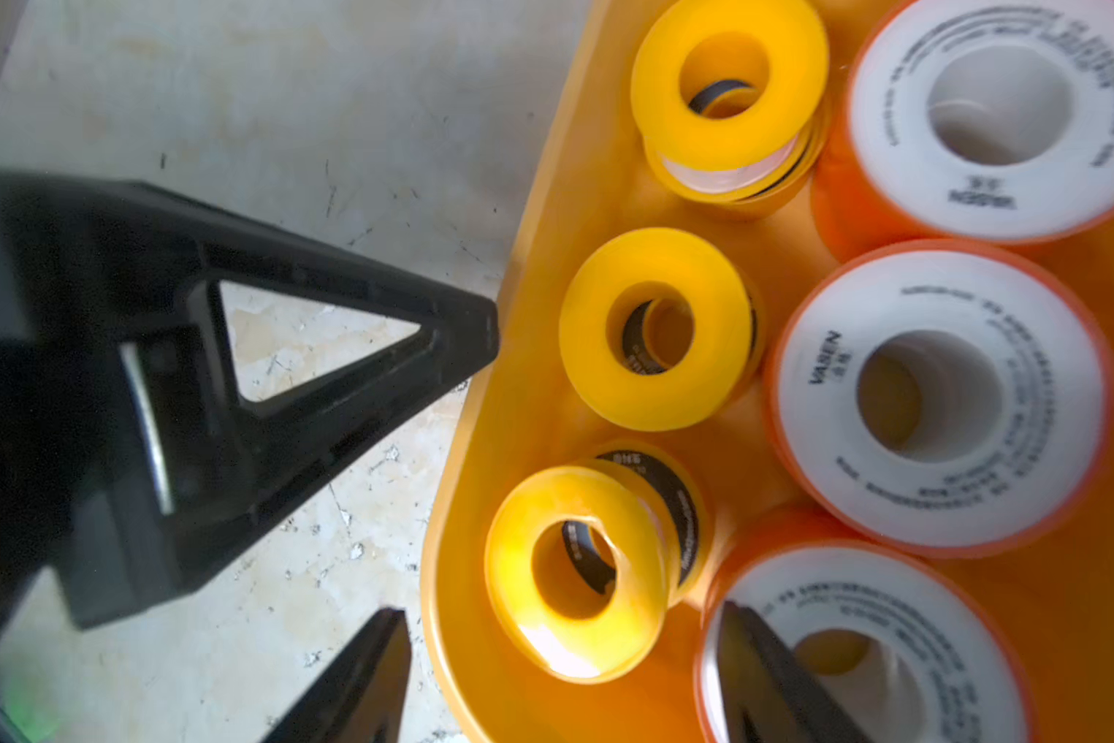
Operator: the yellow spool at (655, 264) how wide
Robot: 55mm.
